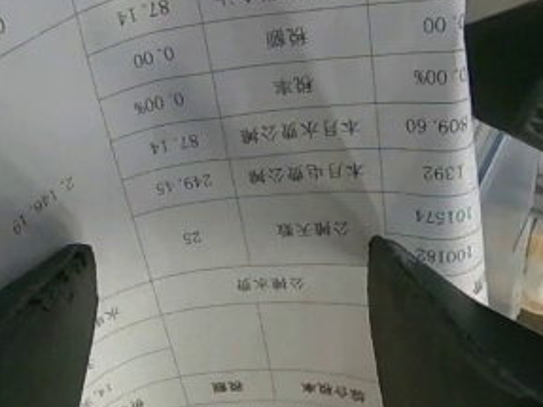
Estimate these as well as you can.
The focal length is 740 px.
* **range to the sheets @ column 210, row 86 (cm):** 14.1
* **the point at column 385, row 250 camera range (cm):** 13.9
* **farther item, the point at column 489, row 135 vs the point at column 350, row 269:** point at column 489, row 135
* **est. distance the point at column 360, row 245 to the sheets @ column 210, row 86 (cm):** 4.7
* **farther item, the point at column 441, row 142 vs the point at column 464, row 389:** point at column 441, row 142
